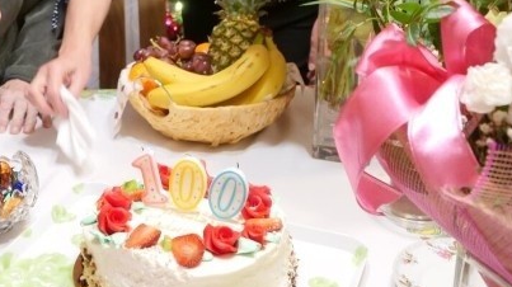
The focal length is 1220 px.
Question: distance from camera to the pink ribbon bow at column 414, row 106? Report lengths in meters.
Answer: 1.10 metres

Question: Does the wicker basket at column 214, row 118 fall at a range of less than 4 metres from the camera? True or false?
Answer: true

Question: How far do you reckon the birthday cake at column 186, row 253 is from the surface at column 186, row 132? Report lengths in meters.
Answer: 0.41 metres

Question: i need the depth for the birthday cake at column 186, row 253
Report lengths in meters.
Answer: 1.35 metres

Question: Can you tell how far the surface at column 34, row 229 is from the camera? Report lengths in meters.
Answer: 1.54 metres

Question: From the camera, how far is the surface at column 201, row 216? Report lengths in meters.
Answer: 1.43 metres

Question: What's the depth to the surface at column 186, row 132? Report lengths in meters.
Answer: 1.74 metres

